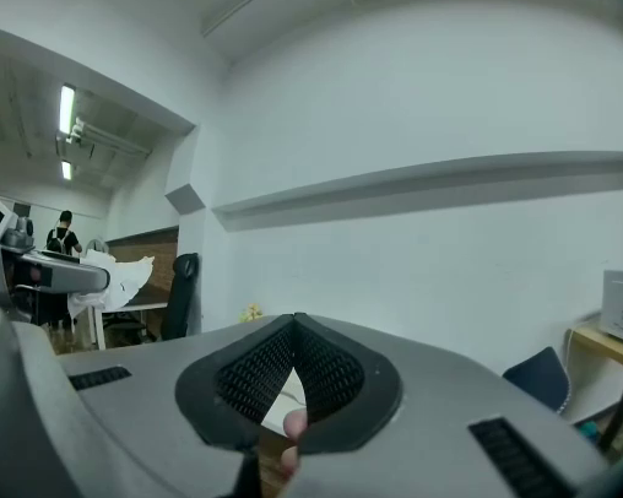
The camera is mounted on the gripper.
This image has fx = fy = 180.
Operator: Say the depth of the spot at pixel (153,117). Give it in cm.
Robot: 83.2
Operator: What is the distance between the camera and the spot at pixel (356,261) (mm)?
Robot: 879
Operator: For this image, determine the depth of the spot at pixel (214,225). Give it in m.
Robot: 1.162
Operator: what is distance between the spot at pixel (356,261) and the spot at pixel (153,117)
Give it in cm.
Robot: 163.9
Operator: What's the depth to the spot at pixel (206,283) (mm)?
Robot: 1101
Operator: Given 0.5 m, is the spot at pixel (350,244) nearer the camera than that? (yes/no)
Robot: No
